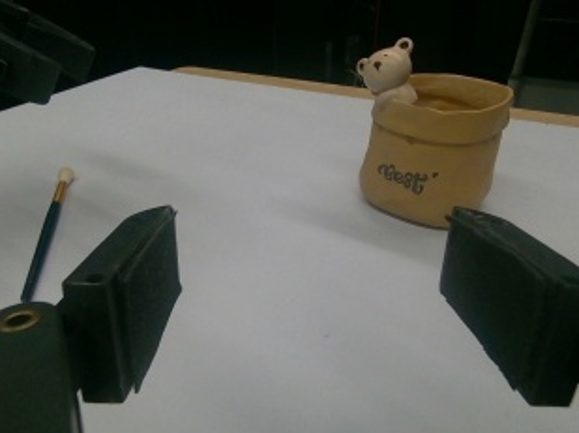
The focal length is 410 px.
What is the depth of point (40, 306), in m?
0.07
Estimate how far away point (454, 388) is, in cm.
16.7
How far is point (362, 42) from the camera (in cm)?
197.8
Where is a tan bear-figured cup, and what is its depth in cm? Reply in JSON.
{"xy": [437, 135], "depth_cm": 22.2}
